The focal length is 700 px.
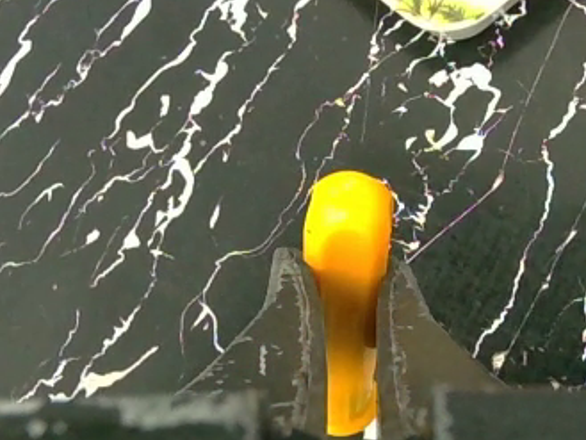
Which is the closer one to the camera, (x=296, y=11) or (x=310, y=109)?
(x=310, y=109)

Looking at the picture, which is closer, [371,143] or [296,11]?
[371,143]

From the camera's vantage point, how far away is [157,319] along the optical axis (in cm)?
28.3

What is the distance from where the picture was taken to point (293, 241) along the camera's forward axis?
0.273 metres

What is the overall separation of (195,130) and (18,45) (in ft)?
0.457

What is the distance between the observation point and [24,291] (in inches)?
12.47

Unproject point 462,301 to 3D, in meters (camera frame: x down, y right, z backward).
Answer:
(0.028, 0.058, -0.236)

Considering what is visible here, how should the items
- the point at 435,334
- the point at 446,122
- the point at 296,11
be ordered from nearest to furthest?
the point at 435,334, the point at 446,122, the point at 296,11

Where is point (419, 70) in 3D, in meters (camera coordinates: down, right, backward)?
(-0.062, 0.052, -0.281)

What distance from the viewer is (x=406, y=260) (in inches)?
9.87

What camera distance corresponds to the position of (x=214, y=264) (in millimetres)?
283

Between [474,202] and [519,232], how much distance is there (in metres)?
0.020

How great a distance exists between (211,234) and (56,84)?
137mm

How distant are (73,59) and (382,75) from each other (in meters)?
0.170

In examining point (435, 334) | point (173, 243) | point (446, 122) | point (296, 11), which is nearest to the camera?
point (435, 334)

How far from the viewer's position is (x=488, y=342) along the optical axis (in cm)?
22.8

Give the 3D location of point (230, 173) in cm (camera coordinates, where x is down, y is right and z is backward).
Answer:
(-2.0, -2.6, -29.8)

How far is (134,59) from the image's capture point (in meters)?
0.350

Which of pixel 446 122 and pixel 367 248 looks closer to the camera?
pixel 367 248

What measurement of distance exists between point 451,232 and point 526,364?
54 millimetres

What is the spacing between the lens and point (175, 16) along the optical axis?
0.351 meters

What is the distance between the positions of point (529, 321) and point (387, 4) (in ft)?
0.458

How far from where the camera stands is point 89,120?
0.345 metres
